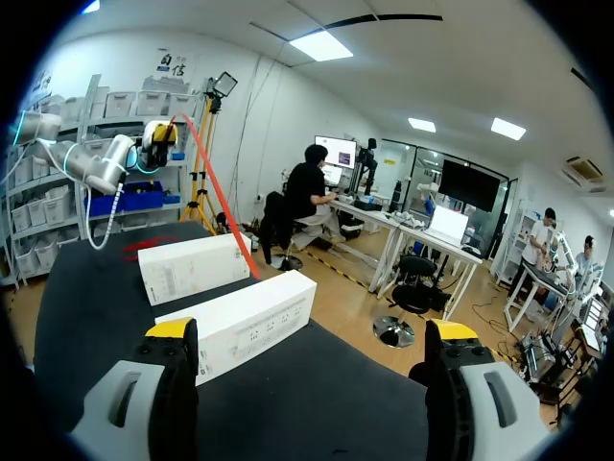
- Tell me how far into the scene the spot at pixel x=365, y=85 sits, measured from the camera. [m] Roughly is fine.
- around 2.68 metres
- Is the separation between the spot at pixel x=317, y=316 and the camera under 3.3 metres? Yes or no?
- yes
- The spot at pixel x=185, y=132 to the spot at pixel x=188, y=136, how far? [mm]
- around 74 millimetres
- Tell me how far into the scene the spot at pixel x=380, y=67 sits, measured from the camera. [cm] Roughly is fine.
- around 192 centimetres
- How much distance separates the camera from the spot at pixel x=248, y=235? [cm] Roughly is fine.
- around 232 centimetres
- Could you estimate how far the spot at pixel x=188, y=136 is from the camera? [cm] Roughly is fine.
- around 175 centimetres
